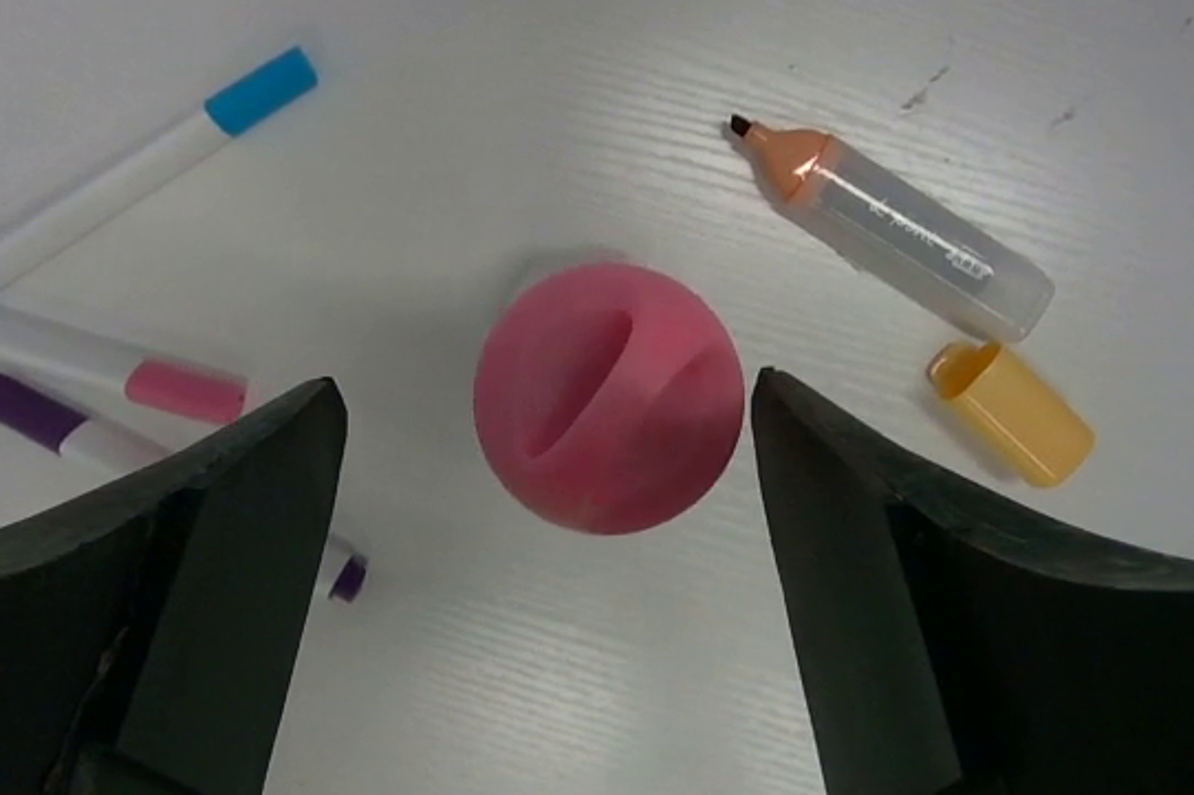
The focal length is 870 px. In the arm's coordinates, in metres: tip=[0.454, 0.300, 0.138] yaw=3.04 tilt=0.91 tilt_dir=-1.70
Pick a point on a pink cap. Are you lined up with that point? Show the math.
Pink cap: at (609, 379)
Where the gripper would land, going straight down: (546, 394)
Gap right in the image ≈ 0.010 m
Gap up in the image ≈ 0.005 m
Image right, in the arm's axes = (cos(yaw), sin(yaw)) = (cos(3.04), sin(3.04)) = (-0.995, 0.101)
Image up, in the arm's axes = (-sin(yaw), cos(yaw)) = (-0.101, -0.995)
Move = gap right × image right + gap up × image up = 0.010 × (-0.995, 0.101) + 0.005 × (-0.101, -0.995) = (-0.010, -0.004) m
Target = tip + move = (0.454, 0.300) + (-0.010, -0.004) = (0.444, 0.296) m
Length of the move = √((-0.010)² + (-0.004)²) = 0.011 m
Lined up (within 0.02 m)? 0.011 < 0.02, so yes
